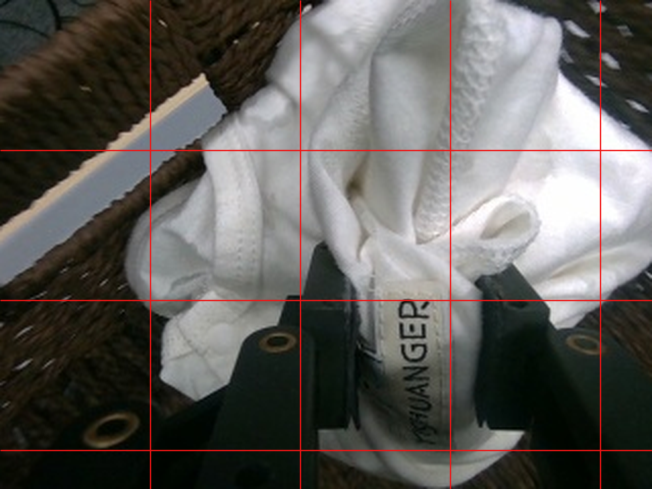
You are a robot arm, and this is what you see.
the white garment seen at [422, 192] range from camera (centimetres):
8.7
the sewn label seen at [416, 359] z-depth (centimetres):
8.5
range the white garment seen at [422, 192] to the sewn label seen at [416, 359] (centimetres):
3.3
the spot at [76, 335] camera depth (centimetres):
16.9
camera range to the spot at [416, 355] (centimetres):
8.5
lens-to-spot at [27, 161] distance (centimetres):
9.8
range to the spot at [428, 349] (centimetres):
8.5
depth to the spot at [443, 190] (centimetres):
8.4
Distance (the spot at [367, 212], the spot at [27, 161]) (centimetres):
7.3
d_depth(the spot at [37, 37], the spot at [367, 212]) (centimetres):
98.3
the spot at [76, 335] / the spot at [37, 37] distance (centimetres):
119.2
